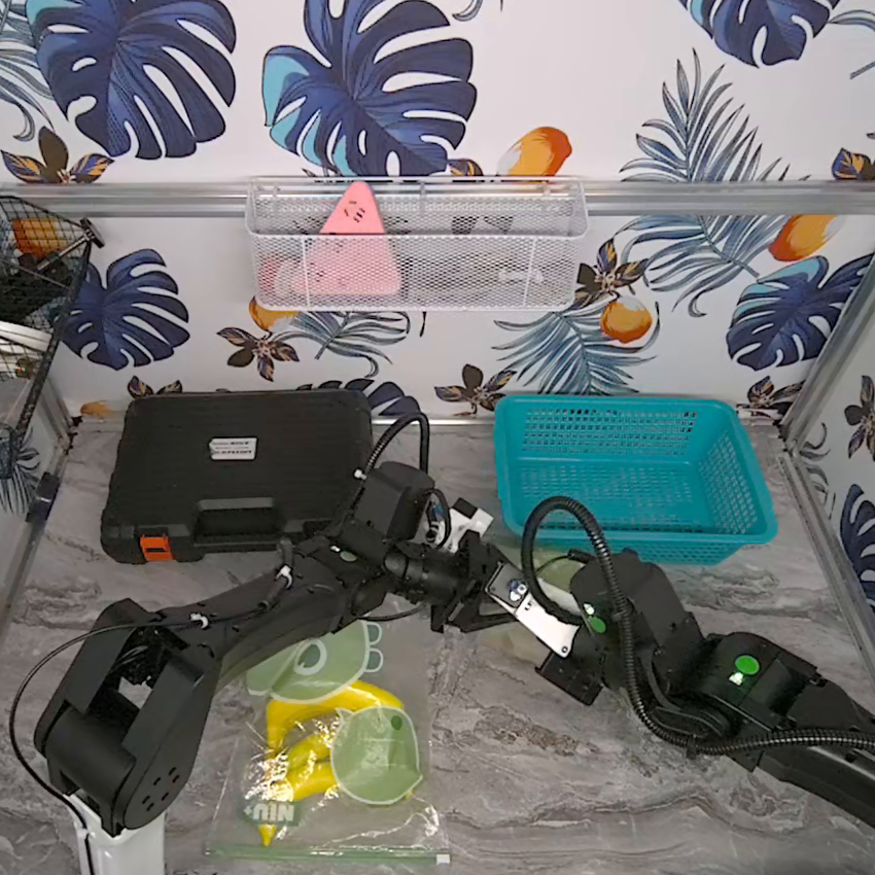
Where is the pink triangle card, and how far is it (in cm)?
(351, 255), 92.9 cm
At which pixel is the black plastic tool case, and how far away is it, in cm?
(212, 471), 108.8 cm
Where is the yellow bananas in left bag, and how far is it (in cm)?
(300, 760), 87.3 cm
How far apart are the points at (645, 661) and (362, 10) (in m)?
0.711
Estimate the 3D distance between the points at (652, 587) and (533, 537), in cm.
9.7
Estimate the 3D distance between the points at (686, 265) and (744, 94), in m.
0.225
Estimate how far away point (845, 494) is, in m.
1.138
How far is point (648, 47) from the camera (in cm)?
83.5
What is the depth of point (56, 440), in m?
1.258
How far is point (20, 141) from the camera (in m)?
0.908
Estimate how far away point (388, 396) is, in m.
1.250
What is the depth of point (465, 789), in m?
0.876
